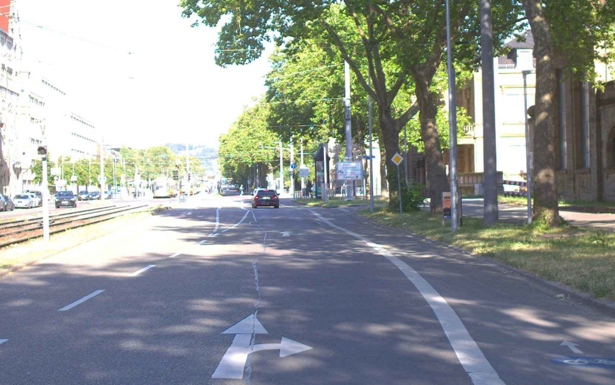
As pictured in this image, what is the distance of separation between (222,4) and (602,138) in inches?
833

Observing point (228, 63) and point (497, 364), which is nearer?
point (497, 364)

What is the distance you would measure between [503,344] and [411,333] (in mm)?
1113

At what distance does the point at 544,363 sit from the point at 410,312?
178 inches

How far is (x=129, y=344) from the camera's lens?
12.9 metres

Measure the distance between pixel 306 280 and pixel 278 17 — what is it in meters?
33.2

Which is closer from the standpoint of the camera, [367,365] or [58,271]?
[367,365]

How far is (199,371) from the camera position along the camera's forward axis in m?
11.0

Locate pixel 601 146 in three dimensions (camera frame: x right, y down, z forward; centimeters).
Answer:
(1382, -215, 5939)

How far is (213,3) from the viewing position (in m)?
49.6

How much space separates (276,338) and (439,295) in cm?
610

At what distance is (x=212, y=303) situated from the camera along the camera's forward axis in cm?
1747

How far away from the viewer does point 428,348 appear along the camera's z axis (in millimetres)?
12836

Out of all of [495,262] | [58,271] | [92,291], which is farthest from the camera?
[495,262]

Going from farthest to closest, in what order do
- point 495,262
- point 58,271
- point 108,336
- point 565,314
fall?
1. point 495,262
2. point 58,271
3. point 565,314
4. point 108,336

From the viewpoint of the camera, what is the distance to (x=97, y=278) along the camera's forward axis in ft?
73.0

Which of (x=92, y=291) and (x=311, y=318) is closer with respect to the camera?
(x=311, y=318)

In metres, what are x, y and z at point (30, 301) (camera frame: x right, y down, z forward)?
(-3.93, 1.53, 17.81)

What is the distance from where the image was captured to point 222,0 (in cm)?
4785

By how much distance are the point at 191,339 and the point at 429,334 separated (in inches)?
106

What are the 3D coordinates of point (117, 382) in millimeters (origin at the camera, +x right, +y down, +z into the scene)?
(-1565, 1553, 10324)

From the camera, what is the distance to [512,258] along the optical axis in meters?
26.2

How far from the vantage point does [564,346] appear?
43.2ft
